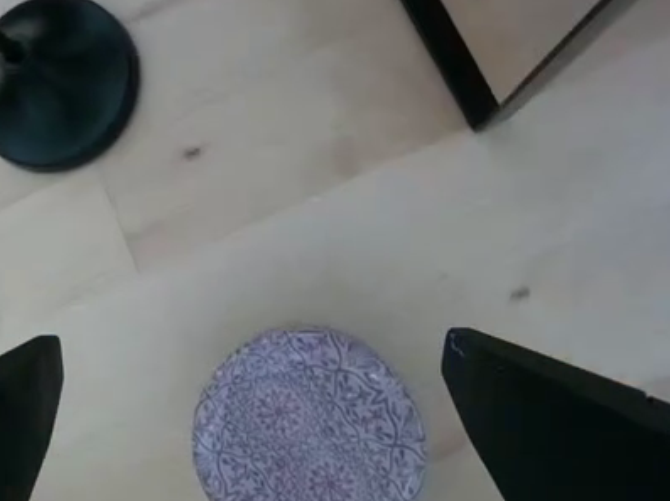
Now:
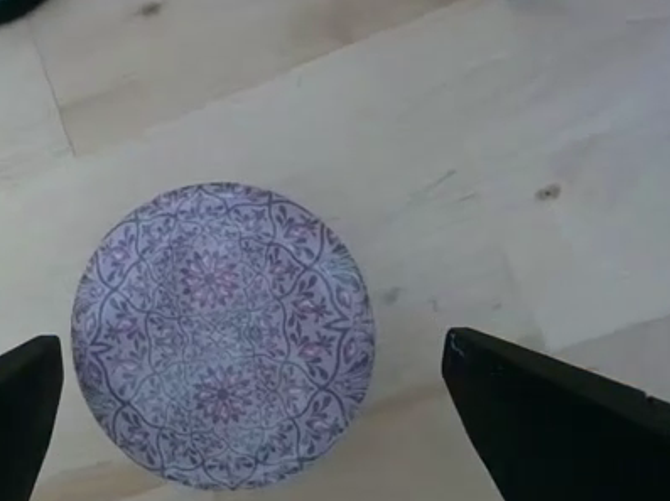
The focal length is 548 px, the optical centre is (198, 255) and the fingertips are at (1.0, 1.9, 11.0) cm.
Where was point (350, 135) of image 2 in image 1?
[361, 250]
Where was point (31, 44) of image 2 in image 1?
[100, 184]
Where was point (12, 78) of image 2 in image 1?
[87, 211]
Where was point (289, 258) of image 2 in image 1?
[322, 371]
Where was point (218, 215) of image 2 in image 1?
[260, 367]
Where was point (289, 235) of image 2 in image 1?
[313, 356]
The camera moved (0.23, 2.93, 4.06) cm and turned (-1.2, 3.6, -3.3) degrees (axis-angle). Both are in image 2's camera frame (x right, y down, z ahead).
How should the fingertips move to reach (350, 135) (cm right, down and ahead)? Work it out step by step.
Same point in image 1: (361, 250)
Lens distortion: small
Without the rotation = (361, 250) rotated by (1.2, -3.6, 3.3) degrees = (325, 247)
Parallax in y = 247 − 135 = 112 px
Pixels from centre = 247 − 255 = -8 px
Depth = (focal length × move down − pixels from centre × move ahead) ÷ parallax = (548 × 2.93 − (-8) × 4.06) ÷ 112 = (1605.64 − (-32.48)) ÷ 112 = 1638.12 ÷ 112 = 14.6 cm
Right of the camera = (x − centre x) × depth ÷ focal length = (350 − 198) × 14.6 ÷ 548 = 4.0 cm
Down from the camera = (y − centre y) × depth ÷ focal length = (135 − 255) × 14.6 ÷ 548 = -3.2 cm
Offset = (right, down, depth) − fingertips = (4.0, -3.2, 14.6) − (1.0, 1.9, 11.0) = (3.0, -5.1, 3.6) cm
Between the fingers? no
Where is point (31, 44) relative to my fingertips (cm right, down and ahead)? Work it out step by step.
Same point in image 1: (100, 184)
Lens distortion: small
Without the rotation = (100, 184) rotated by (1.2, -3.6, 3.3) degrees = (68, 165)
Parallax in y = 165 − 44 = 121 px
Pixels from centre = 165 − 255 = -90 px
Depth = (focal length × move down − pixels from centre × move ahead) ÷ parallax = (548 × 2.93 − (-90) × 4.06) ÷ 121 = (1605.64 − (-365.4)) ÷ 121 = 1971.04 ÷ 121 = 16.3 cm
Right of the camera = (x − centre x) × depth ÷ focal length = (31 − 198) × 16.3 ÷ 548 = -5.0 cm
Down from the camera = (y − centre y) × depth ÷ focal length = (44 − 255) × 16.3 ÷ 548 = -6.3 cm
Offset = (right, down, depth) − fingertips = (-5.0, -6.3, 16.3) − (1.0, 1.9, 11.0) = (-6.0, -8.2, 5.3) cm
Between the fingers? no
